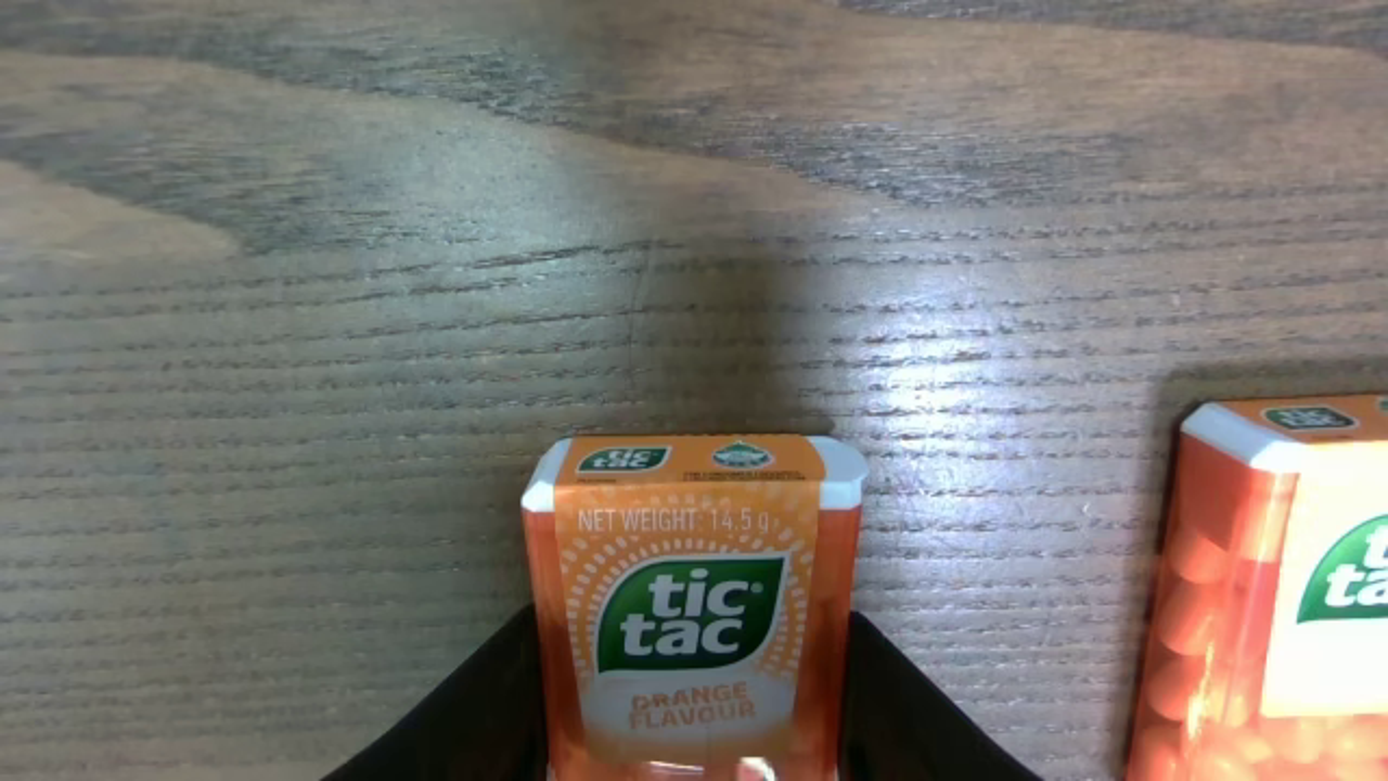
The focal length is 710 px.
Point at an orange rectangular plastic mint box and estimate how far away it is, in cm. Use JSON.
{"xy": [690, 530], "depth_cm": 7.6}
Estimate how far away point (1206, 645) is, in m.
0.09
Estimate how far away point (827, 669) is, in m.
0.08
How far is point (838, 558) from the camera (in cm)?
7.8
